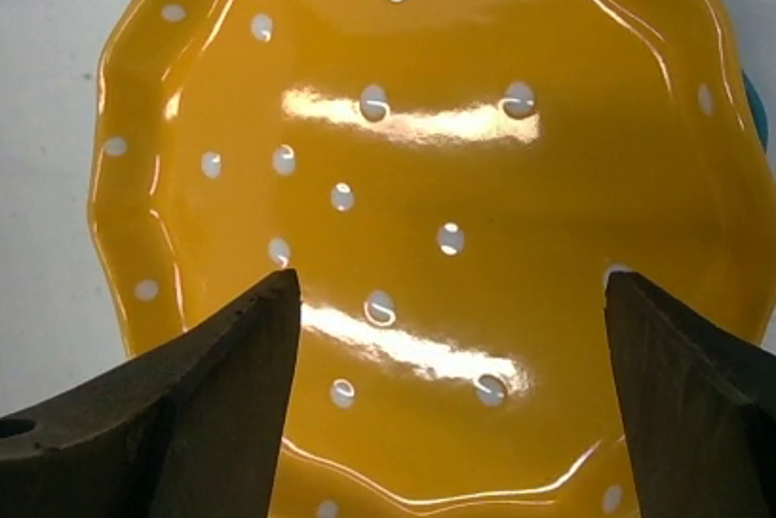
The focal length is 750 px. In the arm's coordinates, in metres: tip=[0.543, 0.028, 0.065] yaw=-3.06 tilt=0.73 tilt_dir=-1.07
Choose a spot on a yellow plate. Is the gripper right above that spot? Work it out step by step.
Yellow plate: pixel (404, 75)
Going straight down, the gripper lands at: (506, 238)
Gap right in the picture: about -0.027 m
Gap up in the picture: about 0.039 m
Picture right, in the arm's axes = (cos(yaw), sin(yaw)) = (cos(-3.06), sin(-3.06)) = (-0.997, -0.082)
Picture up, in the arm's axes = (-sin(yaw), cos(yaw)) = (0.082, -0.997)
Move = gap right * picture right + gap up * picture up = -0.027 * (-0.997, -0.082) + 0.039 * (0.082, -0.997) = (0.030, -0.037) m
New position = tip + move = (0.543, 0.028) + (0.030, -0.037) = (0.573, -0.009) m
Length of the move = sqrt(0.030^2 + (-0.037)^2) = 0.048 m
Lined up (within 0.02 m)? 0.048 >= 0.02, so no
